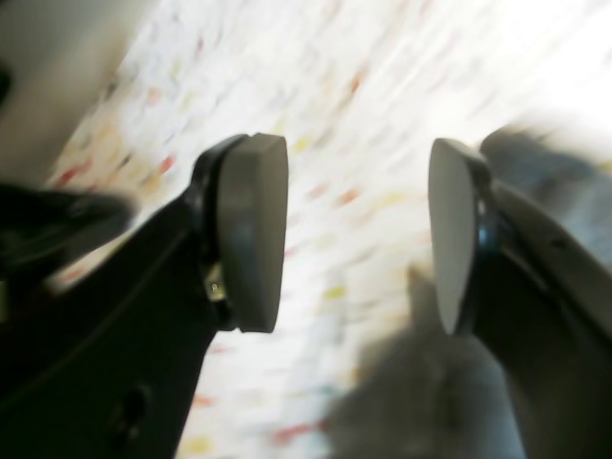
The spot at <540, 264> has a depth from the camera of 7.0 cm.
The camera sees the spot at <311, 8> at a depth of 33.1 cm.
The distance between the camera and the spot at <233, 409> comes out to 30.0 cm.
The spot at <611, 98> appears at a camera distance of 22.3 cm.
